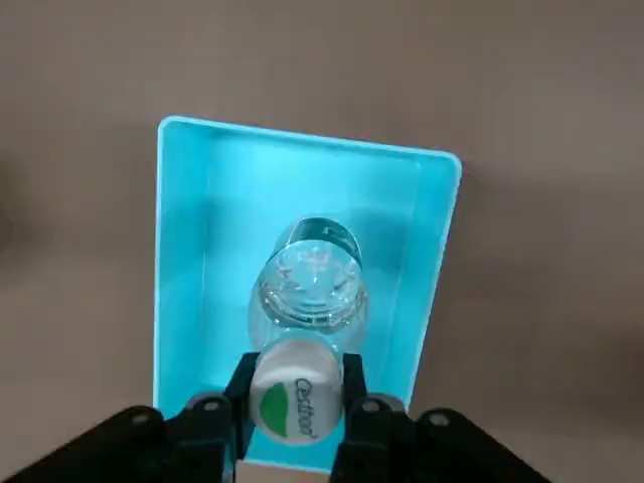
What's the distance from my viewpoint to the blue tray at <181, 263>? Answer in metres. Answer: It's 0.377 m away.
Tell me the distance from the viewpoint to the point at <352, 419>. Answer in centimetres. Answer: Its depth is about 10.2 cm.
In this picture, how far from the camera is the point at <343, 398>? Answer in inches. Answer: Its depth is about 4.8 in.
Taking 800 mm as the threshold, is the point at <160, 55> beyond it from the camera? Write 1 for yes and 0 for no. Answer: 0
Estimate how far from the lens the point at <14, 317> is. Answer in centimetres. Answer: 46.6 cm.
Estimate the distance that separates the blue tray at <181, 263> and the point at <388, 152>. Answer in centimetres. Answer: About 23.2 cm, straight-line.
